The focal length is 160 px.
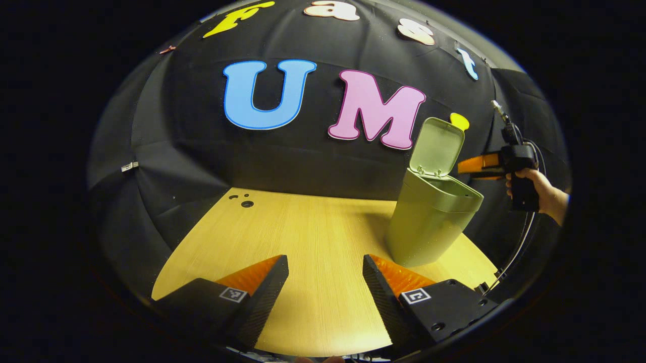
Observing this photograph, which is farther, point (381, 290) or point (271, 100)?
point (271, 100)

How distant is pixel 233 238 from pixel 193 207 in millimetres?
415

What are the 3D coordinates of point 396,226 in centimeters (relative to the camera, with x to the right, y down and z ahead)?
(21.9, 14.2, 44.2)

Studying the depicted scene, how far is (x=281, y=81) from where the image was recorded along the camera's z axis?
0.403 m

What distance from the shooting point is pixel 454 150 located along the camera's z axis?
39.2 centimetres

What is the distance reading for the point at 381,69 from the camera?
0.409m

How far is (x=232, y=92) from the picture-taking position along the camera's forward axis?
0.387 meters

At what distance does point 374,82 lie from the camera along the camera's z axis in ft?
1.434

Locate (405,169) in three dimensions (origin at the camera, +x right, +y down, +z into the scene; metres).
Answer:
(0.354, -0.082, 0.643)

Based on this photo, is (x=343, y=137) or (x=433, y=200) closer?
(x=433, y=200)

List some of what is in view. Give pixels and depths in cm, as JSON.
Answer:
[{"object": "table", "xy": [303, 237], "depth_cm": 49.2}]

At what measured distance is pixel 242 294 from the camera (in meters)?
0.065

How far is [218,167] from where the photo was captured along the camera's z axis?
22.71 inches

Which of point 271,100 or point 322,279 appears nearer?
point 322,279

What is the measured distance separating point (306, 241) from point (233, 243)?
231 millimetres

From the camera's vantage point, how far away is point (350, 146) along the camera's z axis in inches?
22.66

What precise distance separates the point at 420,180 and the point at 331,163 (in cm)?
35.1

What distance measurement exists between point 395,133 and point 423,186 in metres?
0.315
